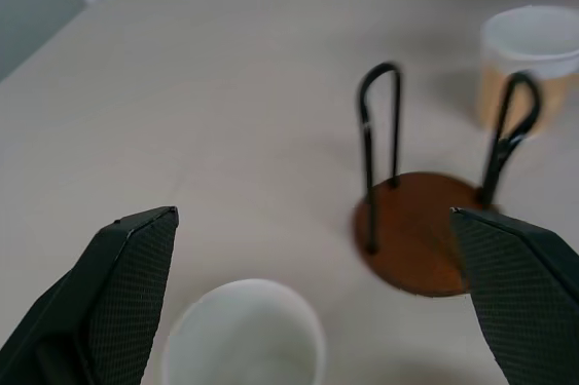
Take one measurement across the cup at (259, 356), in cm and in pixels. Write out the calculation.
True span ≈ 7.5 cm
Edge pixels: (163, 356), (325, 356)
Span in the image = 325 - 163 = 162 px
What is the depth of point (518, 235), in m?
0.076
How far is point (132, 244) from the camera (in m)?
0.074
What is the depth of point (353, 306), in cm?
26.6
